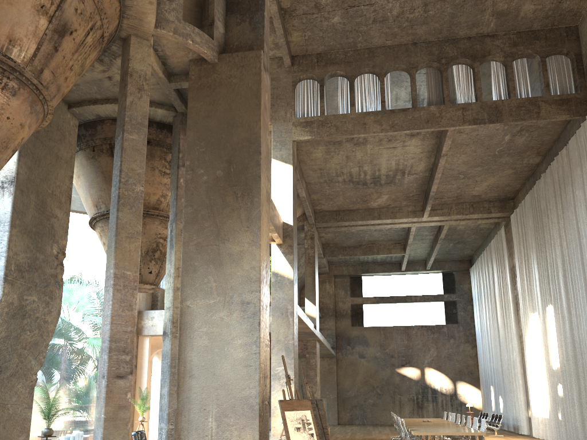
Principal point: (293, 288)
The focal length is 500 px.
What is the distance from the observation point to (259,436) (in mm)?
6134

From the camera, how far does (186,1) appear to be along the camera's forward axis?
360 inches

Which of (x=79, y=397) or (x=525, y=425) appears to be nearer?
(x=525, y=425)

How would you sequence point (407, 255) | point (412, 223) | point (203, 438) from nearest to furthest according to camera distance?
point (203, 438), point (412, 223), point (407, 255)

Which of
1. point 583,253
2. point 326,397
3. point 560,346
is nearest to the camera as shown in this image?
point 583,253

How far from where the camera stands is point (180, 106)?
8.37m

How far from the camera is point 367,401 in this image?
28.9 metres

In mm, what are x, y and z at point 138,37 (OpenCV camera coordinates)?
(-2093, -3384, 6800)

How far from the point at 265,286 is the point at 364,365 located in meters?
23.4

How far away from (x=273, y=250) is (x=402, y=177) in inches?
277

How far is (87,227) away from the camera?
5783 cm

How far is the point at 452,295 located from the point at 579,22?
17464 mm

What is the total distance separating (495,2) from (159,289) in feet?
37.1

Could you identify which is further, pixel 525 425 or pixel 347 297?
pixel 347 297

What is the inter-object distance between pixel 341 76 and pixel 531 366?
40.2 ft

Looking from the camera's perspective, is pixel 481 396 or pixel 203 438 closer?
pixel 203 438

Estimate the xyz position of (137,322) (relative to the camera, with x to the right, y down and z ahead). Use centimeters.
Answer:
(-447, 98, 1441)

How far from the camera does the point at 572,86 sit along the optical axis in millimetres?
13939

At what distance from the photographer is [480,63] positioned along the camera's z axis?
14097mm

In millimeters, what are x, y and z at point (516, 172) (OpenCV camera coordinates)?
(7938, -4134, 17955)

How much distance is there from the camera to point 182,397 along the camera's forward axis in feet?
20.9

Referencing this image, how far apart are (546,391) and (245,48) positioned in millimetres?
15006

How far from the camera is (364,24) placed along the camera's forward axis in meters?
13.8
